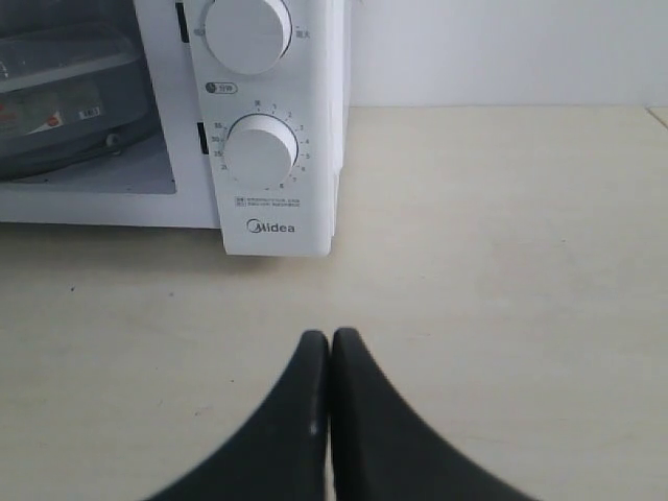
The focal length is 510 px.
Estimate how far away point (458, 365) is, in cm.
32.5
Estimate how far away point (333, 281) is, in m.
0.39
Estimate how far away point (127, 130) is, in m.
0.47
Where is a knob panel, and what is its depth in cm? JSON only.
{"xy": [261, 152], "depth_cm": 31.9}
